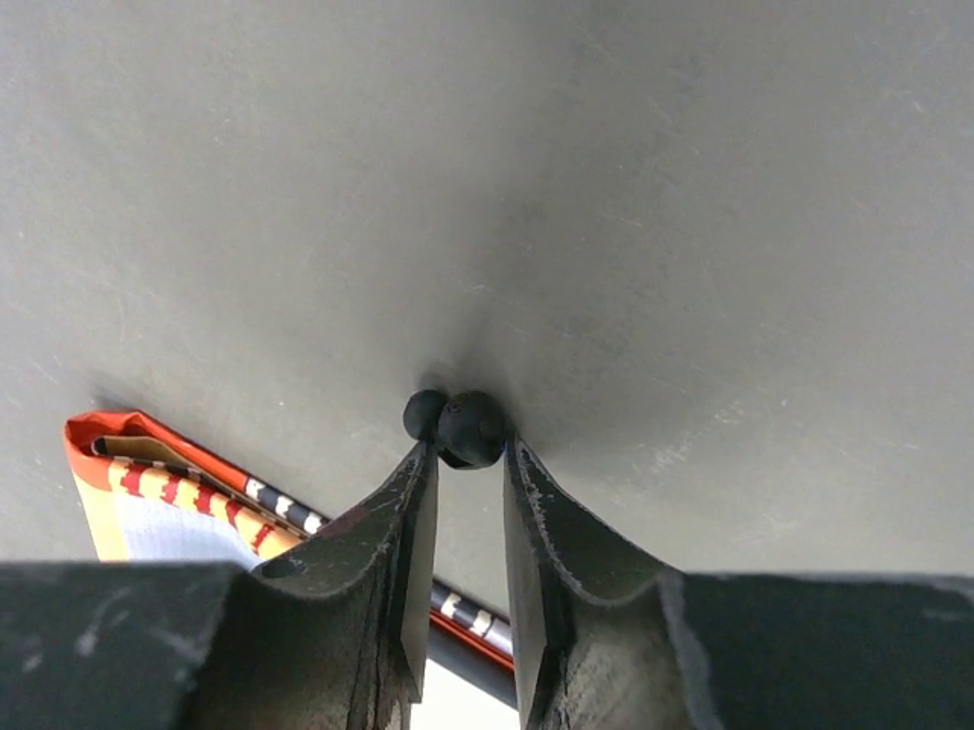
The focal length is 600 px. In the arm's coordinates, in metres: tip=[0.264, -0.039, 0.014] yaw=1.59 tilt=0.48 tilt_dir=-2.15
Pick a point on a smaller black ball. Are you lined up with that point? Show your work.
Smaller black ball: pixel (420, 417)
Going straight down, the gripper lands at: (471, 450)
Error right in the picture ≈ -0.014 m
Error up in the picture ≈ 0.006 m
Picture right, in the arm's axes = (cos(yaw), sin(yaw)) = (cos(1.59), sin(1.59)) = (-0.019, 1.000)
Picture up, in the arm's axes = (-sin(yaw), cos(yaw)) = (-1.000, -0.019)
Move = error right × picture right + error up × picture up = -0.014 × (-0.019, 1.000) + 0.006 × (-1.000, -0.019) = (-0.006, -0.014) m
Goal = tip + move = (0.264, -0.039) + (-0.006, -0.014) = (0.258, -0.053) m
Distance to move = √((-0.006)² + (-0.014)²) = 0.015 m
Lined up (within 0.02 m)? 0.015 < 0.02, so yes
